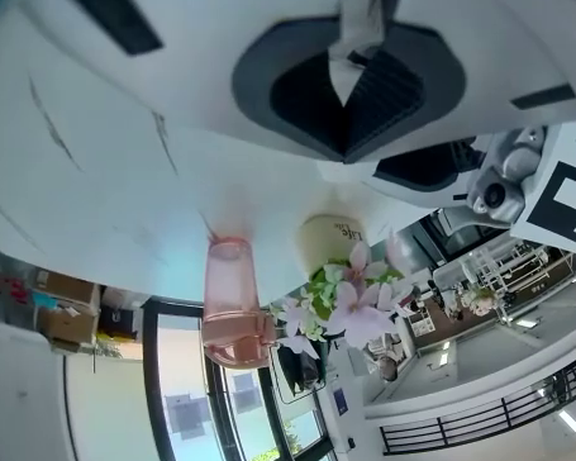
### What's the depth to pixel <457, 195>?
Its depth is about 0.12 metres.

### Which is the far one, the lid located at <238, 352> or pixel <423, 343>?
My answer is pixel <423, 343>.

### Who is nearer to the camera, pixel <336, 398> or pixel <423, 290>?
The closer one is pixel <336, 398>.

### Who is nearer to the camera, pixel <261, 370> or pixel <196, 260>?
The nearer one is pixel <196, 260>.

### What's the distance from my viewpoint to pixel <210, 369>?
About 2.14 metres.

